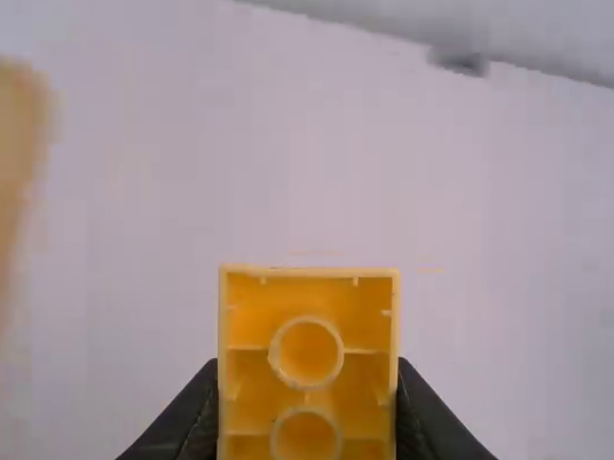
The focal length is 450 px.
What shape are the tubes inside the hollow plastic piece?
Round, like rings
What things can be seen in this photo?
A yellow-orange plastic block with a hollow underside, black gripper fingers, a pale blurry surface and a blurry tan shape at the left edge.
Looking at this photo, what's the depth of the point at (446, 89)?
43.9 cm
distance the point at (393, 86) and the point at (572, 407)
30.0 cm
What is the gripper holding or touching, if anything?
It is holding a yellow-orange plastic toy brick between its black fingers.
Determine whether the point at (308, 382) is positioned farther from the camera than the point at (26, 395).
no
